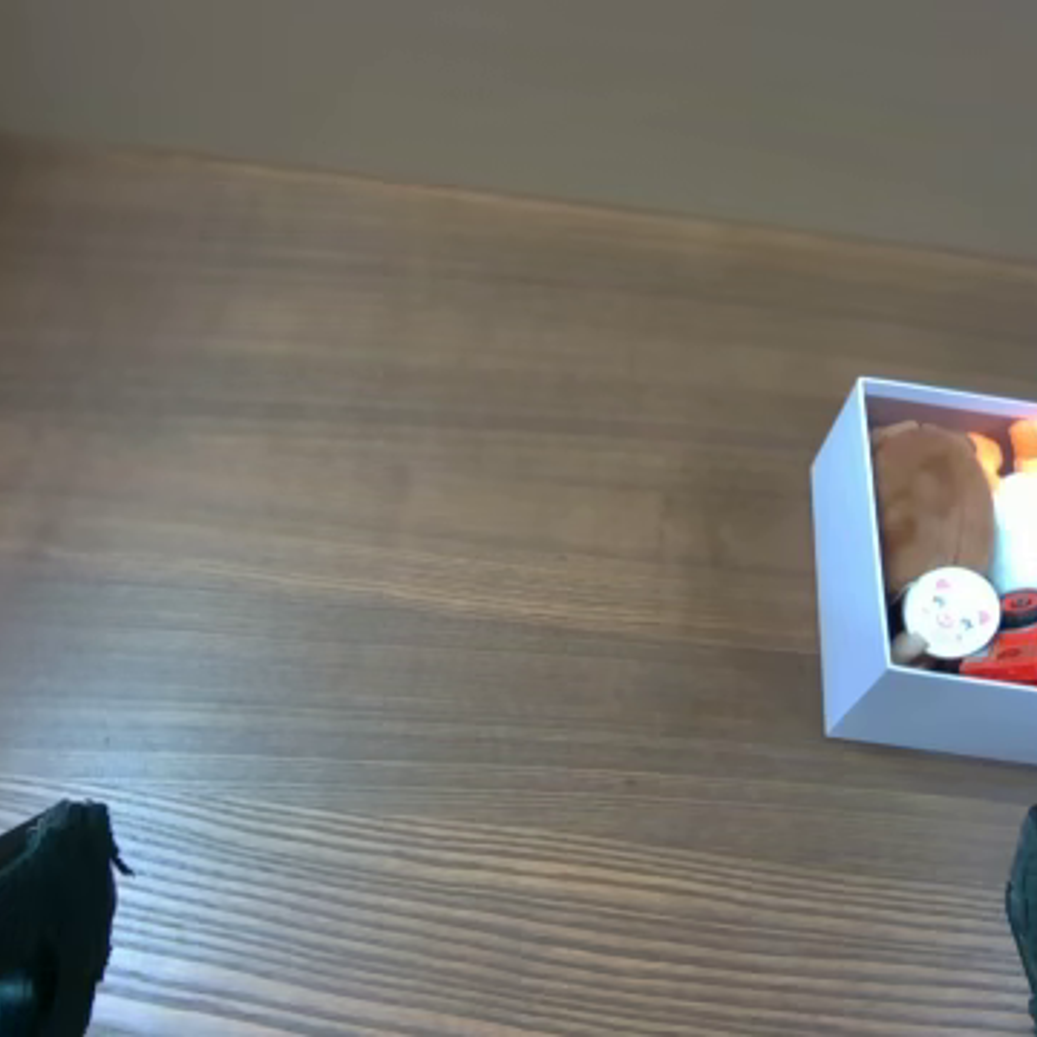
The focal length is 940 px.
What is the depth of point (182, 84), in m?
0.696
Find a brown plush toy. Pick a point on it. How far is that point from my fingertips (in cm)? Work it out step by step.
Where the fingertips would meet: at (559, 852), depth ≈ 9.5 cm
Brown plush toy: at (934, 505), depth ≈ 50.8 cm
Forward = object depth − fingertip depth = 50.8 − 9.5 = 41.3 cm
Right of the fingertips ≈ 20.0 cm
Down from the fingertips ≈ -4.2 cm
Straight-line distance = √(forward² + right² + down²) = √(41.3² + 20.0² + (-4.2)²) = 46.1 cm
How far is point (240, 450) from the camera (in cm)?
58.9
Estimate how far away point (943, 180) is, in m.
0.719
